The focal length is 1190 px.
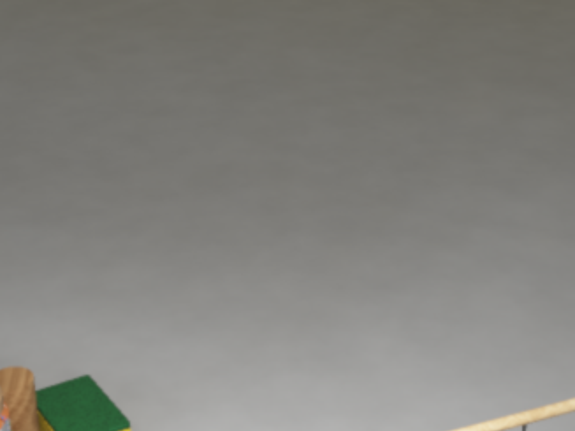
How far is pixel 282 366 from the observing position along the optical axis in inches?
45.33

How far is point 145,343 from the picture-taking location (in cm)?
119.0

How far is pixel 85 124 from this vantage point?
5.734ft

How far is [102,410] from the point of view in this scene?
102.2 cm

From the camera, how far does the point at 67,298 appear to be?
1274 mm

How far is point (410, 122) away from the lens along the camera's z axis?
5.745 ft

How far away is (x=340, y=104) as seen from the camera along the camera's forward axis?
1.82 metres

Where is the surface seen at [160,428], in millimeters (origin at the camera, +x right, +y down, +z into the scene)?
(-113, 189, 1060)

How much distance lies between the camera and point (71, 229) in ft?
4.68

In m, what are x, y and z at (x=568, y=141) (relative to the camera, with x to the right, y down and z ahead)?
(0.395, -0.104, 1.680)

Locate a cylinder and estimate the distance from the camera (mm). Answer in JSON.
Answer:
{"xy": [20, 410], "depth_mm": 996}
